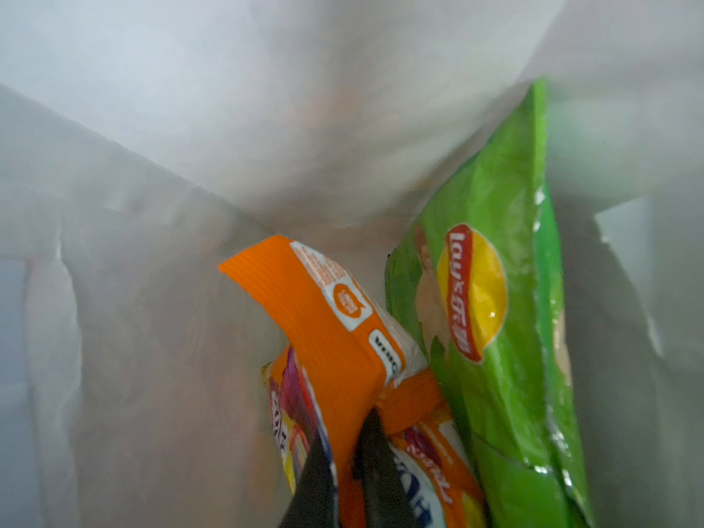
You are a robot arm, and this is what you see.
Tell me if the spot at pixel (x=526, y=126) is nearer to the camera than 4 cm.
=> No
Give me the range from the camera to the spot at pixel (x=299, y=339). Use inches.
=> Close to 3.2 in.
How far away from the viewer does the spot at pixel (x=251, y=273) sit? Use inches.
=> The camera is 3.3 in from the spot at pixel (x=251, y=273).
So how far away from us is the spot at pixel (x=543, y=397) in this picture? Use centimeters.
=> The camera is 7.5 cm from the spot at pixel (x=543, y=397).
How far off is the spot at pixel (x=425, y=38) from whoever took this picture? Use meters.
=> Around 0.066 m.
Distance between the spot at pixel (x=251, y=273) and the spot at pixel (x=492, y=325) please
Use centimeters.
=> The distance is about 6.8 cm.
